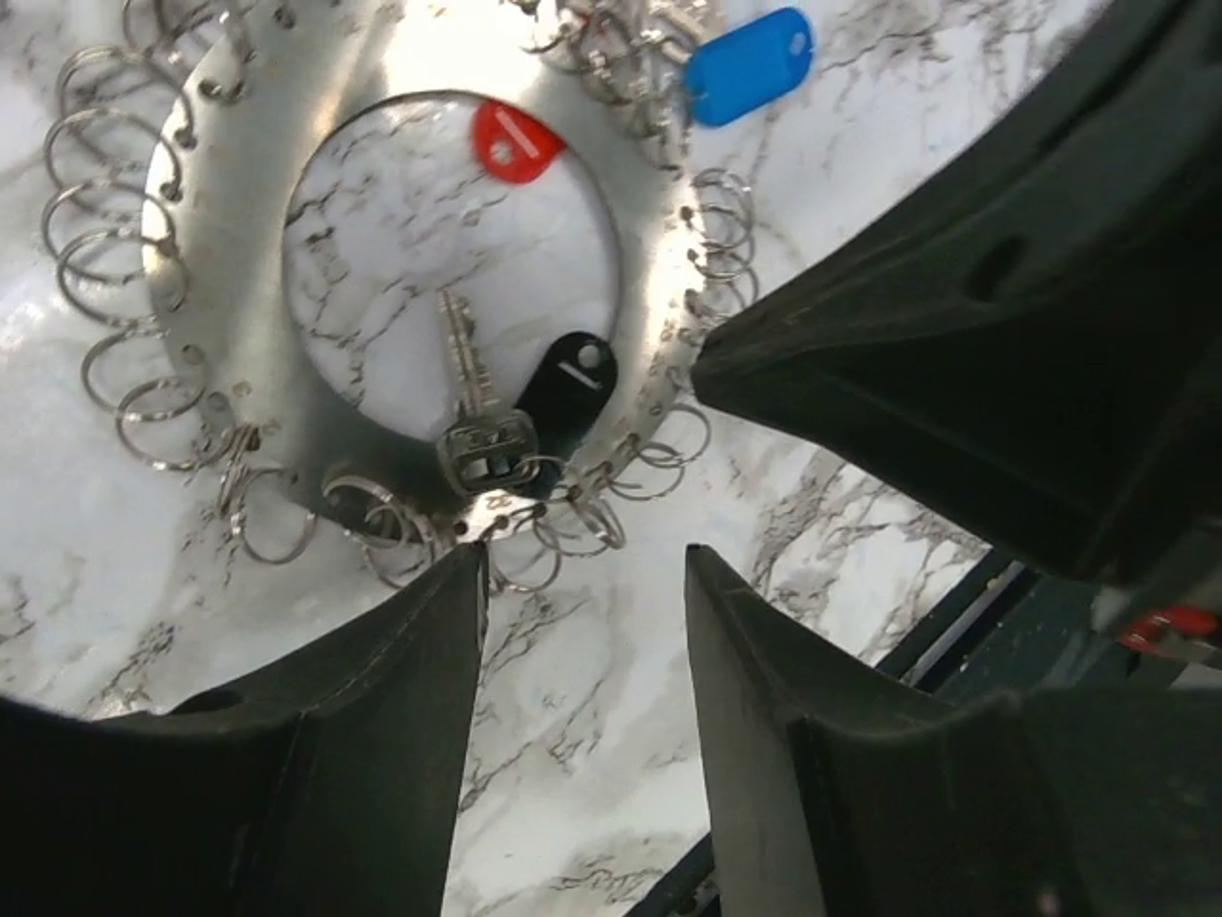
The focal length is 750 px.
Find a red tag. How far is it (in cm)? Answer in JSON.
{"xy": [516, 148], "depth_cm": 19.0}
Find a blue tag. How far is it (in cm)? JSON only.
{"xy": [757, 62], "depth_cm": 21.4}
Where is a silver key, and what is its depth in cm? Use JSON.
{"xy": [489, 449], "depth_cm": 19.7}
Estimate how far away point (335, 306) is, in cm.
17.9
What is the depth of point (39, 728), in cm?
3.8
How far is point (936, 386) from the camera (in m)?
0.115
